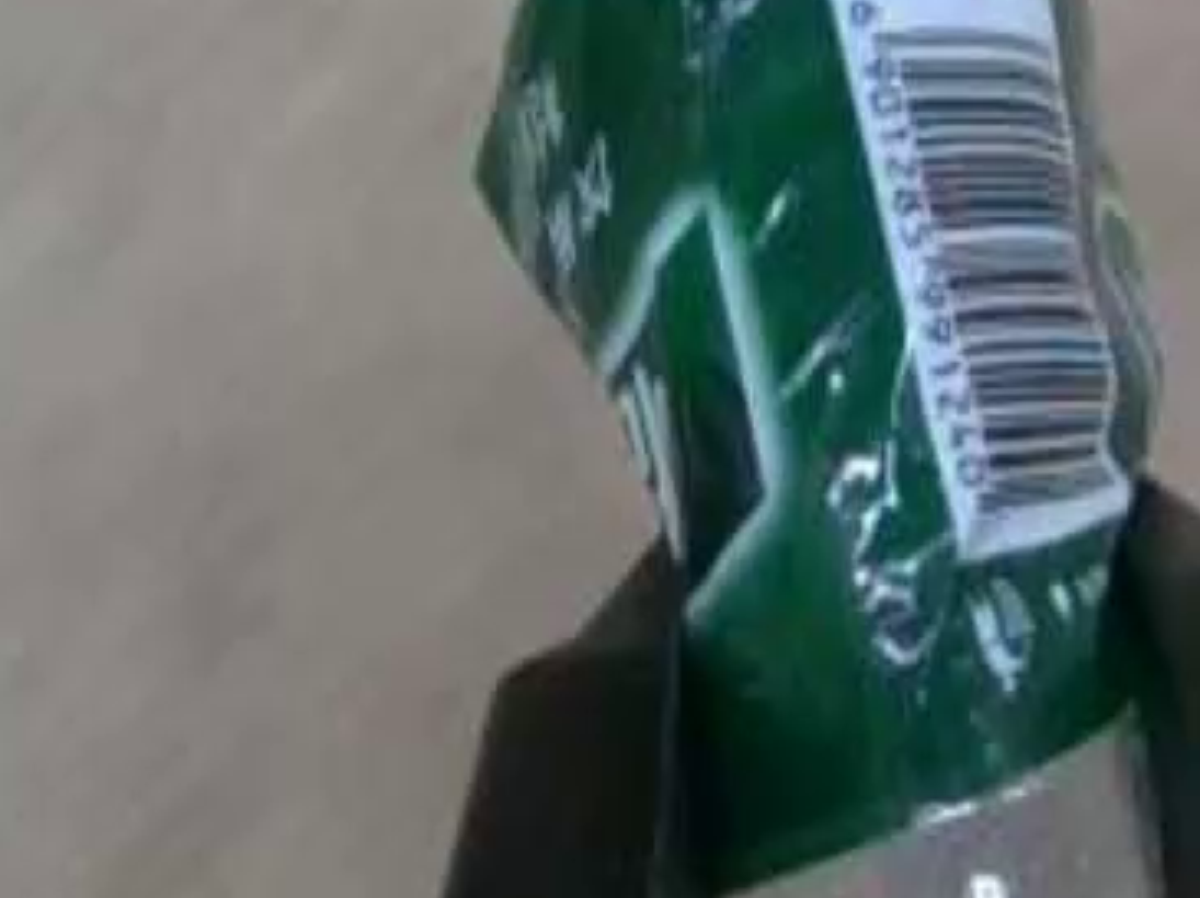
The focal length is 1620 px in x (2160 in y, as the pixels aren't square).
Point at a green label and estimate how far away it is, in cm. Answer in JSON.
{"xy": [797, 172], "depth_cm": 11.4}
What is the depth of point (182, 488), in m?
0.194
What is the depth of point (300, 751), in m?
0.187
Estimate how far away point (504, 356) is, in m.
0.204
